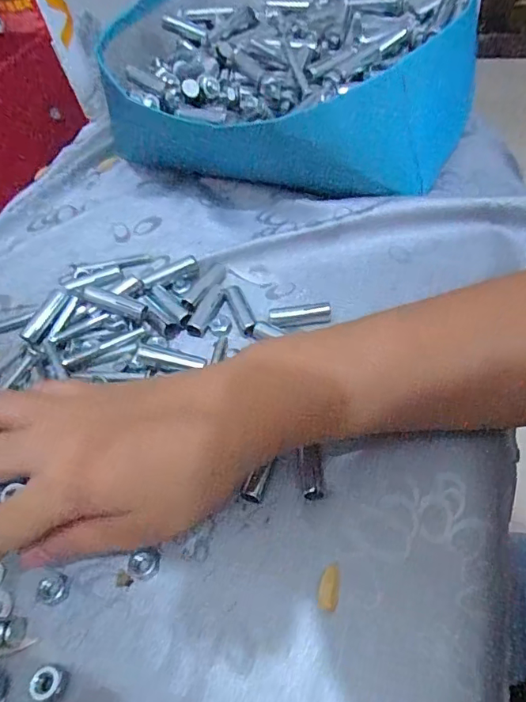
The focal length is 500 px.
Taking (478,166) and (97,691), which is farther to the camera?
(478,166)

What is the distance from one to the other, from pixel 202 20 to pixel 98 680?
48.4 centimetres

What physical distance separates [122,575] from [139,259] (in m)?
0.23

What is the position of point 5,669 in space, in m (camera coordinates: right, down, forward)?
(-0.111, 0.139, 0.216)

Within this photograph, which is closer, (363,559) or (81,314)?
(363,559)

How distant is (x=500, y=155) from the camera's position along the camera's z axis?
416 millimetres

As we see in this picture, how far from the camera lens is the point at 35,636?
224mm

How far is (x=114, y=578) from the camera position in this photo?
9.19 inches

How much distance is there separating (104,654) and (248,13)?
0.45 metres

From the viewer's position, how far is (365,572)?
0.21m

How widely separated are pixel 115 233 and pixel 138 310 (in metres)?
0.11

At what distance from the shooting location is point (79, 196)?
45.6 centimetres

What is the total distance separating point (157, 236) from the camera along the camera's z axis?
401mm

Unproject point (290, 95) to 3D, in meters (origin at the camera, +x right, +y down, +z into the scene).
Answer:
(0.021, -0.169, 0.348)

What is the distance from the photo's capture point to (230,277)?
0.35 m

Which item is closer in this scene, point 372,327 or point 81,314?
point 372,327

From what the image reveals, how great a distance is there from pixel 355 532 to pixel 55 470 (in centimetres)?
13.2

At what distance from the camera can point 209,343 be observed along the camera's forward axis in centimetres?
32.0

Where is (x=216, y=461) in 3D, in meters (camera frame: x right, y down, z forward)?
(-0.018, 0.046, 0.202)

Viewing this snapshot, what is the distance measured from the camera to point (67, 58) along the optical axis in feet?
1.78

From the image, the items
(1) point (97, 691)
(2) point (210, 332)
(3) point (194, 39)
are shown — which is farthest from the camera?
(3) point (194, 39)

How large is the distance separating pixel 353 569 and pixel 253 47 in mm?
352

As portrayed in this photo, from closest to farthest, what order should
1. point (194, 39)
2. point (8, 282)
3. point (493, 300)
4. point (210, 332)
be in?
point (493, 300), point (210, 332), point (8, 282), point (194, 39)
